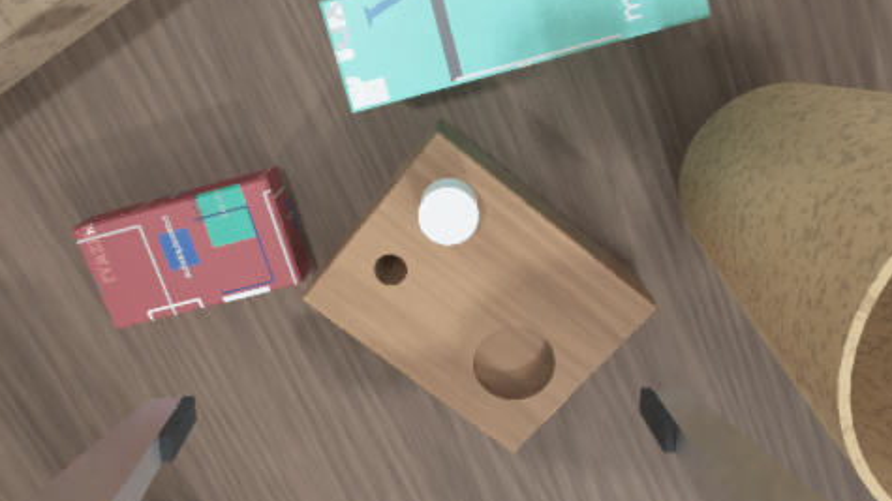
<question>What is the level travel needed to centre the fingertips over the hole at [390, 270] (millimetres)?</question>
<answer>17mm</answer>
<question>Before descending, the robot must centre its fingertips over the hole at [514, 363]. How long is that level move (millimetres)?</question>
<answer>29mm</answer>
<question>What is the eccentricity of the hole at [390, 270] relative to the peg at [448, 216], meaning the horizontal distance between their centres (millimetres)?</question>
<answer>25mm</answer>
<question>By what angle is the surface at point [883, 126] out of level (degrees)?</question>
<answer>86 degrees</answer>
